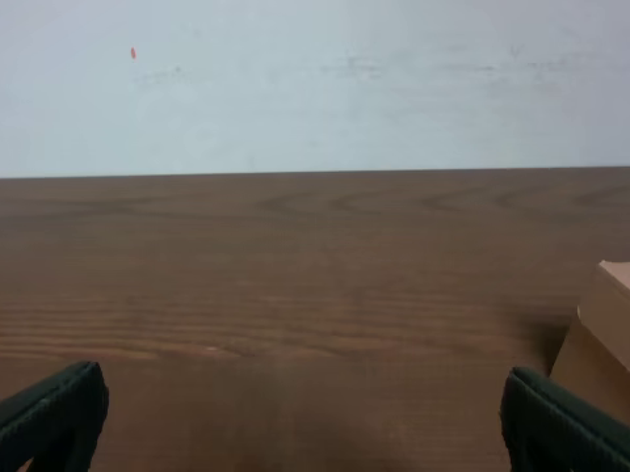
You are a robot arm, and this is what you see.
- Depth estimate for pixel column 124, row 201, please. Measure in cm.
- 53.4 centimetres
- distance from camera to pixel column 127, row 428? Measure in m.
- 0.266 metres
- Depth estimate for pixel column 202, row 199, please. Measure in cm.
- 53.6 centimetres
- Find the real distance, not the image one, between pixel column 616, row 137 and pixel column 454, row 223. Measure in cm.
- 29.6 centimetres
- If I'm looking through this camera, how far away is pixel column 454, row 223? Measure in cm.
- 48.4 centimetres
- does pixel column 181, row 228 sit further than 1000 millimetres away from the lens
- No
